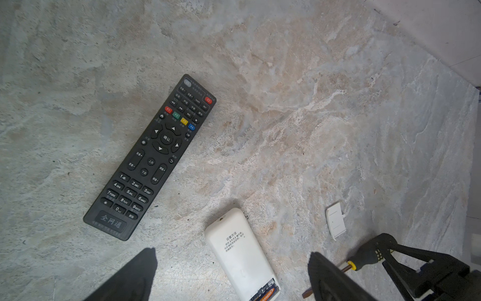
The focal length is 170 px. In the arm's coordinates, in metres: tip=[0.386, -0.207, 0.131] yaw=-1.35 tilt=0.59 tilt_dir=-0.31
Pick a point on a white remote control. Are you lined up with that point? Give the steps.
White remote control: at (240, 256)
Where the gripper would land: (198, 207)
Error right in the picture: about 0.051 m
Error up in the picture: about -0.057 m
Picture right, in the arm's axes = (cos(yaw), sin(yaw)) = (cos(-1.35), sin(-1.35)) = (0.219, -0.976)
Picture up, in the arm's axes = (-sin(yaw), cos(yaw)) = (0.976, 0.219)
Move = error right * picture right + error up * picture up = 0.051 * (0.219, -0.976) + (-0.057) * (0.976, 0.219) = (-0.044, -0.062) m
New position = tip + move = (0.386, -0.207) + (-0.044, -0.062) = (0.342, -0.269) m
Distance to move = sqrt((-0.044)^2 + (-0.062)^2) = 0.076 m
Lined up (within 0.02 m)? 0.076 >= 0.02, so no
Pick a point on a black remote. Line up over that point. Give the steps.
Black remote: at (149, 156)
Where the gripper would land: (198, 207)
Error right in the picture: about -0.054 m
Error up in the picture: about 0.057 m
Picture right, in the arm's axes = (cos(yaw), sin(yaw)) = (cos(-1.35), sin(-1.35)) = (0.219, -0.976)
Picture up, in the arm's axes = (-sin(yaw), cos(yaw)) = (0.976, 0.219)
Move = error right * picture right + error up * picture up = -0.054 * (0.219, -0.976) + 0.057 * (0.976, 0.219) = (0.044, 0.065) m
New position = tip + move = (0.386, -0.207) + (0.044, 0.065) = (0.430, -0.142) m
Distance to move = sqrt(0.044^2 + 0.065^2) = 0.078 m
Already lined up (within 0.02 m)? 0.078 >= 0.02, so no
